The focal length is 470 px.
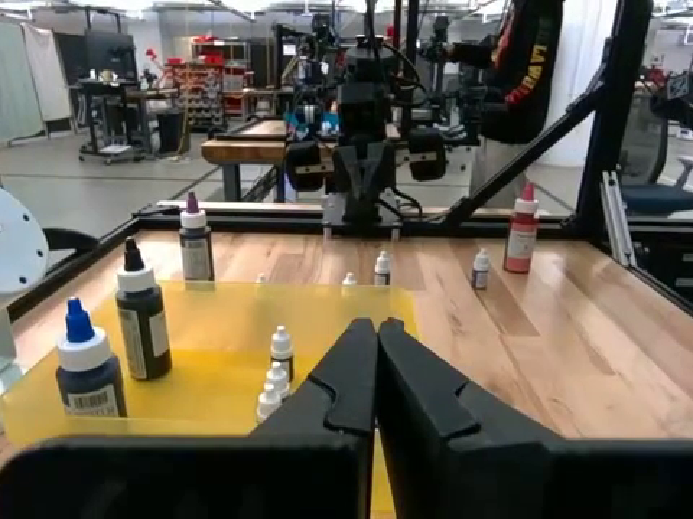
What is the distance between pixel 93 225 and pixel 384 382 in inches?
122.39

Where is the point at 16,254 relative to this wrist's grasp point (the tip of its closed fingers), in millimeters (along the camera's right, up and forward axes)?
(-233, 24, 202)

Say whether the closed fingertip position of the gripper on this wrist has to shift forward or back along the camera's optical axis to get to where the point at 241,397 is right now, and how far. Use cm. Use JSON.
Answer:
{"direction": "forward", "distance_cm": 25.9}

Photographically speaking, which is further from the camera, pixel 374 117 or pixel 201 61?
pixel 201 61

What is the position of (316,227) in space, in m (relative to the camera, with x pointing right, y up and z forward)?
(-0.050, 0.054, 0.779)

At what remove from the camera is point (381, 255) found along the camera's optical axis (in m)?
0.559

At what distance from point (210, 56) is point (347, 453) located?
4918 millimetres

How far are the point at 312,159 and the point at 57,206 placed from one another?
319.5cm

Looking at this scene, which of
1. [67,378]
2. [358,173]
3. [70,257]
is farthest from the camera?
[70,257]

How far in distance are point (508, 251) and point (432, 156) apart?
171mm

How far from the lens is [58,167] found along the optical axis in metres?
4.270

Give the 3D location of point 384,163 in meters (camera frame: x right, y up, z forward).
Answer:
(0.044, 0.112, 0.549)

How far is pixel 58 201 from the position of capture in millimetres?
3266

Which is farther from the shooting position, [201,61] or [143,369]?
[201,61]

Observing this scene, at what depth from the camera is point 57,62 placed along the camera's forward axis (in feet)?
15.104

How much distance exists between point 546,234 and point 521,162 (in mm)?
125

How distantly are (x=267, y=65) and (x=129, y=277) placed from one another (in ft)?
14.918

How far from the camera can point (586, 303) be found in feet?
1.777

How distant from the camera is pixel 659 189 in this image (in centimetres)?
273.1

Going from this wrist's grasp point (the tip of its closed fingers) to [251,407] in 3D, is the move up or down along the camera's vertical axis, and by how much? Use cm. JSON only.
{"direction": "down", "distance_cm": 9.4}

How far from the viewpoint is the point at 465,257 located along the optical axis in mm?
679

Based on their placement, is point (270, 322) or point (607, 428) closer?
point (607, 428)

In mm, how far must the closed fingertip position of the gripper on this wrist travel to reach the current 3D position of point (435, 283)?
488

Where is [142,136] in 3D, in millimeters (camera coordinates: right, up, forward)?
(-1990, 1200, 4506)

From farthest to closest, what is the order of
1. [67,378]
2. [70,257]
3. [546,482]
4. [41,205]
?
[41,205], [70,257], [67,378], [546,482]

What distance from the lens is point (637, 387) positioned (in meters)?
0.395

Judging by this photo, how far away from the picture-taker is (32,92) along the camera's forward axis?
4.595 meters
